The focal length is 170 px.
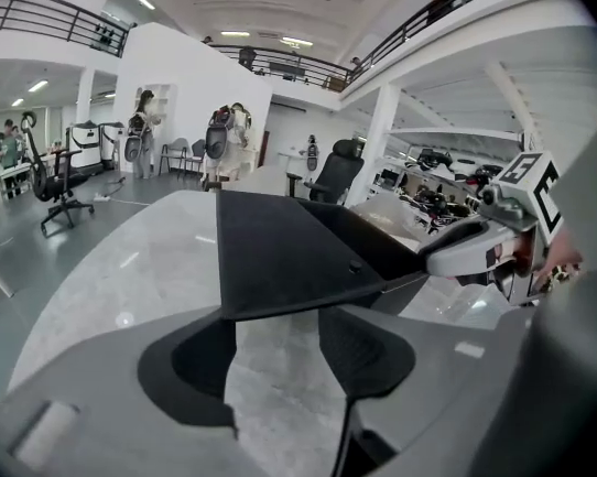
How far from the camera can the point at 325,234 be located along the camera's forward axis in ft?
0.500

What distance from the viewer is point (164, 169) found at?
2.702 metres

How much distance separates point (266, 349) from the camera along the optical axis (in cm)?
15.3

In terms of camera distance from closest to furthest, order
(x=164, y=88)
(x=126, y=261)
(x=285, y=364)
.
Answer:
(x=285, y=364)
(x=126, y=261)
(x=164, y=88)

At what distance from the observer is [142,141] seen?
2017 mm

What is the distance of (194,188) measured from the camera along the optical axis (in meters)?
2.411

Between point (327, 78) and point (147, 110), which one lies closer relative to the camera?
point (147, 110)

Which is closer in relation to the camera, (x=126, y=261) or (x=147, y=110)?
(x=126, y=261)

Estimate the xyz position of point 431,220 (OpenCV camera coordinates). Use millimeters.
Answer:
(1174, -131, 1287)

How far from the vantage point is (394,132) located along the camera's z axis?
1.925 m

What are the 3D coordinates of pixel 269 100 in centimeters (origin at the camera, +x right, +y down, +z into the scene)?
(-50.9, -270.2, 260.5)

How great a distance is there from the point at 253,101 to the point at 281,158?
2.562 meters

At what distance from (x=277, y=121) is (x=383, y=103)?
11.745 ft

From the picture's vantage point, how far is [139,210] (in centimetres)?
142.8

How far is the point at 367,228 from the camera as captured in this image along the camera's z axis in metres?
0.280

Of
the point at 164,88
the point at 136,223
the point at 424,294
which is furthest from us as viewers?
the point at 164,88

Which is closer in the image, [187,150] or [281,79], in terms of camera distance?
[187,150]

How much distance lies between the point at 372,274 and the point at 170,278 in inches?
9.25

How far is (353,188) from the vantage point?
2.796 metres

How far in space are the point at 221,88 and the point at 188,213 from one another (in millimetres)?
3709

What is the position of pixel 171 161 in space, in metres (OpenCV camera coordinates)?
(-2.785, -1.681, 2.803)

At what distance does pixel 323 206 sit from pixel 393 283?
0.671ft

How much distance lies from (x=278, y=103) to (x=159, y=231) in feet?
18.926
